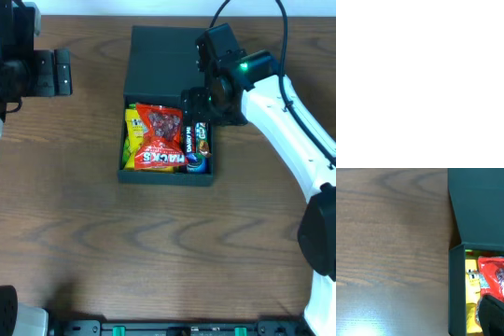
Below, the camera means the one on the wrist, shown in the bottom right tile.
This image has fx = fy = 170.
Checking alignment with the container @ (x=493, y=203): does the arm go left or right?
right

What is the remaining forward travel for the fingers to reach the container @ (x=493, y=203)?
approx. 0.32 metres

